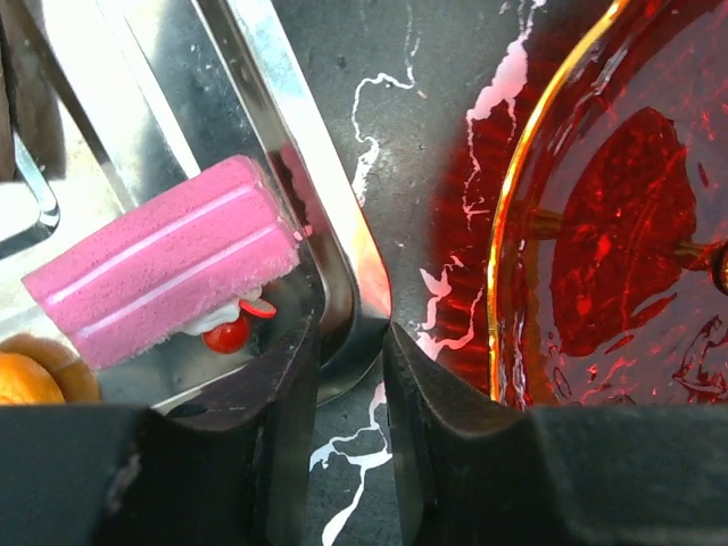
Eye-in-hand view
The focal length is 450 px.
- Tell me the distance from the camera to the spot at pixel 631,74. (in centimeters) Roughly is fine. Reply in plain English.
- The photo places the spot at pixel 631,74 at a depth of 15 cm.
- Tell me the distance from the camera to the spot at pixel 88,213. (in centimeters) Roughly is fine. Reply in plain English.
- The photo places the spot at pixel 88,213 at a depth of 14 cm.
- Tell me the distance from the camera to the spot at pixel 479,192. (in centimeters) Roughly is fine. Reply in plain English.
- The photo places the spot at pixel 479,192 at a depth of 15 cm.
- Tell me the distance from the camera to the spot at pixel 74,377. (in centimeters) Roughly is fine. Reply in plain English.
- The photo places the spot at pixel 74,377 at a depth of 15 cm.
